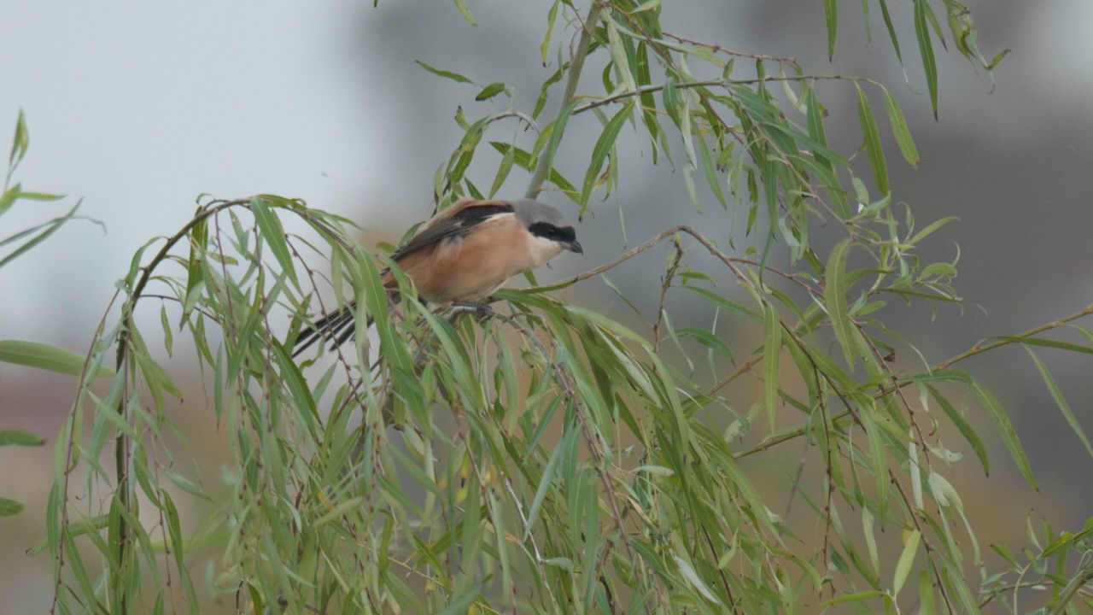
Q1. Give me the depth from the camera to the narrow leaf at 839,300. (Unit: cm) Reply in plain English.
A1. The narrow leaf at 839,300 lies at roughly 98.8 centimeters from the camera.

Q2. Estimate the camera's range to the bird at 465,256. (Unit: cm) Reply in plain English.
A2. The bird at 465,256 has a depth from the camera of 126.6 centimeters.

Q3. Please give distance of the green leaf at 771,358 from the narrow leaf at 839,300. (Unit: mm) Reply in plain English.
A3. The straight-line distance between the green leaf at 771,358 and the narrow leaf at 839,300 is 59 millimeters.

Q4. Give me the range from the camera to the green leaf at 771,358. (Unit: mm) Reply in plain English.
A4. The z-distance from the camera to the green leaf at 771,358 is 1019 millimeters.

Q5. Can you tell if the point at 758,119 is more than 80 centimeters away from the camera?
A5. yes

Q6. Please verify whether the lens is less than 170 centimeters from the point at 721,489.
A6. yes

